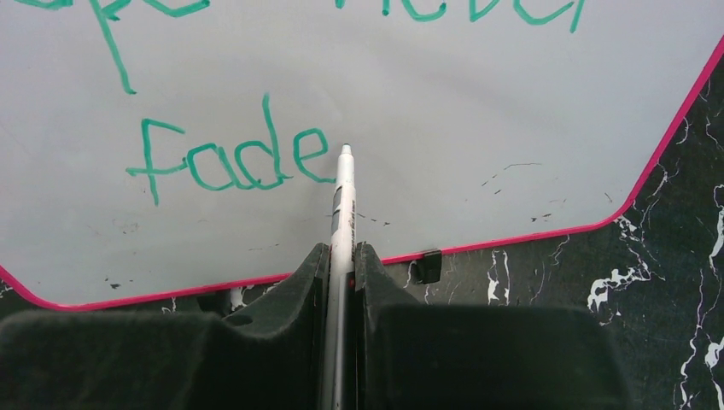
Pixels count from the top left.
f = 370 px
### Not the pixel distance, the real one: how far is the point at x=45, y=24 from the point at x=668, y=364? A rough figure will do. Say it as you would aloud.
Forty-five centimetres.

### I'd like the distance from the camera to the point at x=173, y=124. A rough figure will do. Say it as you would aloud.
Seventeen centimetres.

### Distance of the point at x=226, y=163 from the lens? A rough figure will do. Say it as you would aloud.
Nineteen centimetres.

### I wonder if the point at x=644, y=48 is further away from the camera than the point at x=668, y=364. Return a boolean.
False

### What's the range from the camera to the point at x=279, y=142? A rough figure will do. Say it as you would aloud.
Nineteen centimetres.

